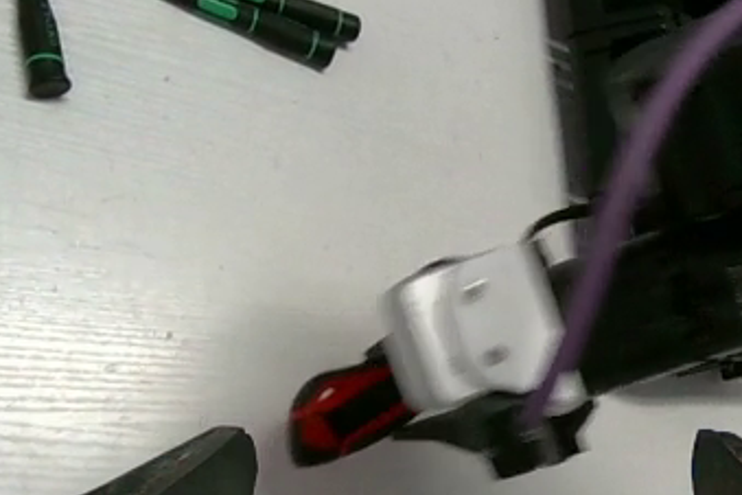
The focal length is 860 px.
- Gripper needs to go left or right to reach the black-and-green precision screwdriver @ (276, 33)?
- Left
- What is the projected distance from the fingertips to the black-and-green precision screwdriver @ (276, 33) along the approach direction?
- ~0.361 meters
